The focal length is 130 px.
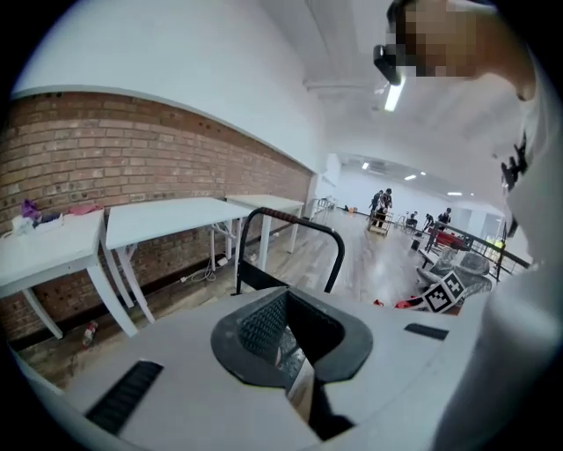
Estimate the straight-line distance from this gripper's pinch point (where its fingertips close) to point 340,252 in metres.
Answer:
0.445

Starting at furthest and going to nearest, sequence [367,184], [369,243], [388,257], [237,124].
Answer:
[367,184] > [369,243] > [388,257] > [237,124]

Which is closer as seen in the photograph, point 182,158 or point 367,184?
point 182,158

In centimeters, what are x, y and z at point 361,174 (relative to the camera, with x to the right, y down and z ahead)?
(329.0, -211.6, 501.8)

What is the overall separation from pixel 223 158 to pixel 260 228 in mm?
1191

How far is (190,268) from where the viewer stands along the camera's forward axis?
3.678ft

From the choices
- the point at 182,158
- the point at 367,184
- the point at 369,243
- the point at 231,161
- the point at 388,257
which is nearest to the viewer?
the point at 182,158

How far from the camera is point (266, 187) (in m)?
1.912

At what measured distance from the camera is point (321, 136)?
115.88 inches

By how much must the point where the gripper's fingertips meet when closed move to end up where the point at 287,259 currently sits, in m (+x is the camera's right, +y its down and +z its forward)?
(0.037, 0.419, 1.650)

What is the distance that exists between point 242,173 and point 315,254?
5.083 ft

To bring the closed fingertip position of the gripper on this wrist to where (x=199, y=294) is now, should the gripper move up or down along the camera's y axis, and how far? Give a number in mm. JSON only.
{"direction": "down", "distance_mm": 550}

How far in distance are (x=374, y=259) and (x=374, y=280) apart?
75.7 centimetres

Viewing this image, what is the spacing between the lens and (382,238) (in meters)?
3.459

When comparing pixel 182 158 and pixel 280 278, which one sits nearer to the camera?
pixel 182 158

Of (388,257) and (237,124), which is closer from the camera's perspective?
(237,124)

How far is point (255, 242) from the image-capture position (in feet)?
6.722

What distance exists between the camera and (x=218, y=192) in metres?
1.219

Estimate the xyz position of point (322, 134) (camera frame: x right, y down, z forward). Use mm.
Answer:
(989, -2318, 2968)

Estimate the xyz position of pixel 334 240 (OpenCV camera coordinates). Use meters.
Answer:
(1.079, 0.350, 2.708)

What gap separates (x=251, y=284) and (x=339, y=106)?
13.023ft

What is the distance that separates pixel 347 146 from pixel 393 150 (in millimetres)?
1194

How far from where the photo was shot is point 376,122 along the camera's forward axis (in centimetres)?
249.0

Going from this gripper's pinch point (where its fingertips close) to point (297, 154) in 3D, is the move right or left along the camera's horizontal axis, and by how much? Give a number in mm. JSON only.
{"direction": "right", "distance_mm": 235}

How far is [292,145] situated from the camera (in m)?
1.916

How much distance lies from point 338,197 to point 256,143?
5086 millimetres

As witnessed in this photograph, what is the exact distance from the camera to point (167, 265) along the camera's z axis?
35.71 inches
